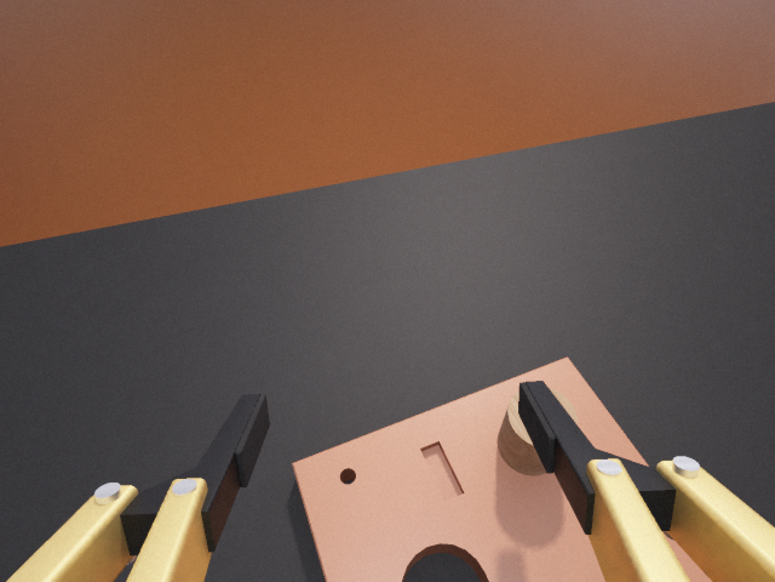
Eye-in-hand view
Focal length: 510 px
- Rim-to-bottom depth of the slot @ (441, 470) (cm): 0.3
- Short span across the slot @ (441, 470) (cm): 0.7
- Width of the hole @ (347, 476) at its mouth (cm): 0.5
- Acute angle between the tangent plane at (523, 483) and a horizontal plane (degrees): 0
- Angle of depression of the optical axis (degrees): 50
